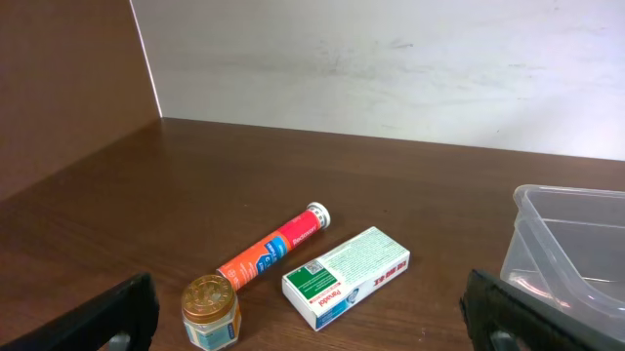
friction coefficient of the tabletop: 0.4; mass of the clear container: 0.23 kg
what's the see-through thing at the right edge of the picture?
a clear plastic bin
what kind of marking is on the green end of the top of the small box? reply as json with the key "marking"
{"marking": "barcode"}
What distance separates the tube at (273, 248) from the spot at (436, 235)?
Looks like 19 centimetres.
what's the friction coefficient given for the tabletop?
0.4
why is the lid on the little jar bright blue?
it isn't blue, the jar's lid is a gold-brown colour.
